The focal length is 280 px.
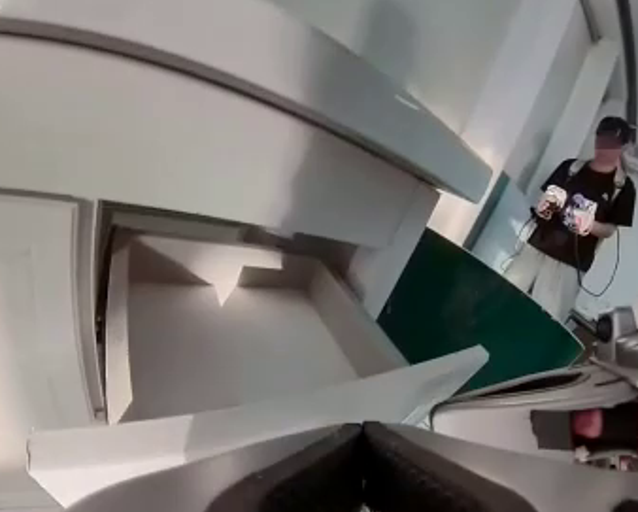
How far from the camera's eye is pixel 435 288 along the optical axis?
1.495ft

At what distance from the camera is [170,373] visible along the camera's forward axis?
21.7 cm

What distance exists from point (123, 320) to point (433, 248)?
17.06 inches

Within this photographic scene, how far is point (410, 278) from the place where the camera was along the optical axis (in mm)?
491

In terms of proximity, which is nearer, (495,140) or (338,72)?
(338,72)

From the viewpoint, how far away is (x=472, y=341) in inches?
16.03

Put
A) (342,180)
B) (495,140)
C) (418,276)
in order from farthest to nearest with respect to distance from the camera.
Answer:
(495,140)
(418,276)
(342,180)

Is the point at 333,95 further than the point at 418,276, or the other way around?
the point at 418,276

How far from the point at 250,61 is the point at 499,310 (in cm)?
44.2

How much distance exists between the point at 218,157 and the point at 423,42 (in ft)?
3.378

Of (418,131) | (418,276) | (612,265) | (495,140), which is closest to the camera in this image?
(418,131)

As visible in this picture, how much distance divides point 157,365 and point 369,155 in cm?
25.5

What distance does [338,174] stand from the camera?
0.242m

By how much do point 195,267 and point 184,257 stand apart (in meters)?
0.017

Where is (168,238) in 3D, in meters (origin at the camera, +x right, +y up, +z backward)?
(-0.149, 0.019, -0.275)

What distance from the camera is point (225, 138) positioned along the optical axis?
7.31 inches

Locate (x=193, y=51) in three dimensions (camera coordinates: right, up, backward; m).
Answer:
(-0.064, 0.102, -0.126)

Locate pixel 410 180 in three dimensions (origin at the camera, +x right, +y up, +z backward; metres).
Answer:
(0.094, 0.081, -0.286)

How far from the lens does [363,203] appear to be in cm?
27.0

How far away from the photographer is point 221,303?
31.0cm

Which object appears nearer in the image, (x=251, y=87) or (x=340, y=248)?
(x=251, y=87)

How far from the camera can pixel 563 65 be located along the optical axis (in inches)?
48.72

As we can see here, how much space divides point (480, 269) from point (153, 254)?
436 millimetres
